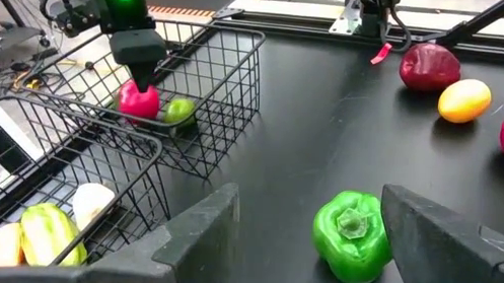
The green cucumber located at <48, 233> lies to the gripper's left.
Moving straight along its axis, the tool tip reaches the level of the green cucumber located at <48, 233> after 19.8 cm.
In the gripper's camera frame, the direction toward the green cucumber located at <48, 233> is down.
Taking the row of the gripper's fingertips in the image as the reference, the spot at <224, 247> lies below it.
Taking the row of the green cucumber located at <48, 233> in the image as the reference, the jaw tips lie above it.
